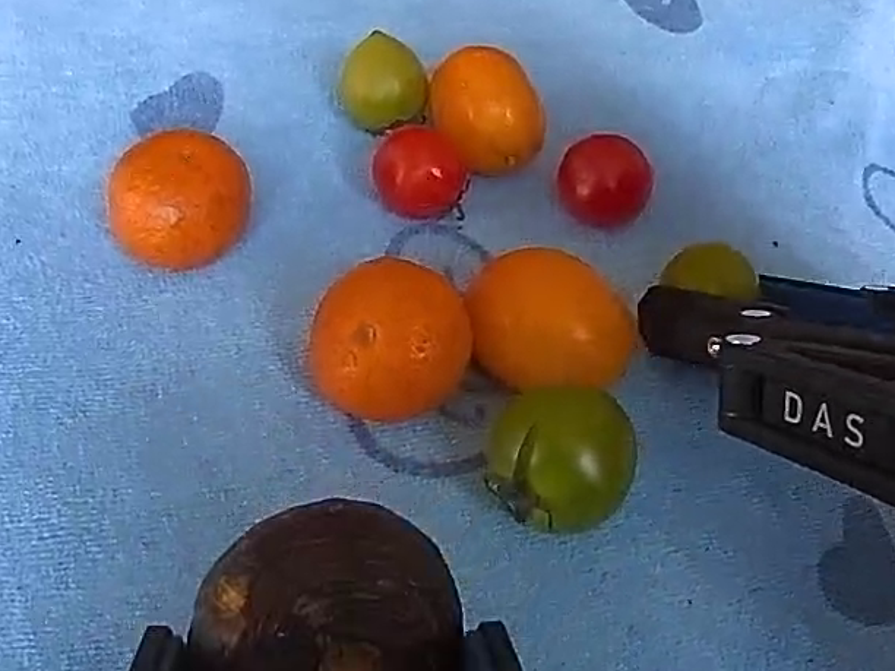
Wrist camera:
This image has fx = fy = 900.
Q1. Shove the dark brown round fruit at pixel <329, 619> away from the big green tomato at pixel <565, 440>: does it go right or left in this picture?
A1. left

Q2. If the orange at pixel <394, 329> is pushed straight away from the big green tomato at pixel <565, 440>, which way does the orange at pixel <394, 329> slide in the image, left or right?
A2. left

